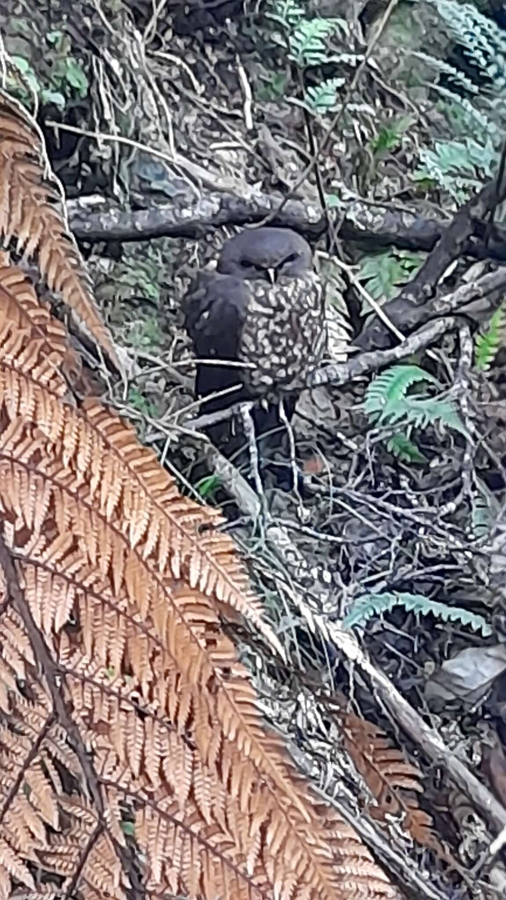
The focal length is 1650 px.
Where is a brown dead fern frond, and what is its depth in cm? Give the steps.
Location: (388, 778)
Opposite edges: (343, 708), (442, 858)
Size in pixels = sqrt((442 - 343)**2 + (858 - 708)**2) = 180 px
True size ~ 17.7 cm
Distance = focal length * true size / size in pixels = 1650 * 17.7 / 180 = 162.2 cm
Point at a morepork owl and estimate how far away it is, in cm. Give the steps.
Location: (258, 325)
Opposite edges: (229, 455), (270, 228)
Size in pixels = sqrt((270 - 229)**2 + (455 - 228)**2) = 231 px
True size ~ 29.1 cm
Distance = focal length * true size / size in pixels = 1650 * 29.1 / 231 = 207.9 cm
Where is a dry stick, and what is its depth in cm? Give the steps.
Location: (347, 370)
Opposite edges: (185, 426), (452, 327)
Size in pixels = sqrt((452 - 185)**2 + (426 - 327)**2) = 285 px
True size ~ 34.6 cm
Distance = focal length * true size / size in pixels = 1650 * 34.6 / 285 = 200.3 cm
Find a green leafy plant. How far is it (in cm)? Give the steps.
Location: (415, 607)
Opposite edges: (354, 605), (487, 623)
Size in pixels = sqrt((487 - 354)**2 + (623 - 605)**2) = 134 px
True size ~ 14.4 cm
Distance = focal length * true size / size in pixels = 1650 * 14.4 / 134 = 177.3 cm
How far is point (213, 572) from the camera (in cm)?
128.9
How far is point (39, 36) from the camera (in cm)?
212.8
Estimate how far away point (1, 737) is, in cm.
128.6
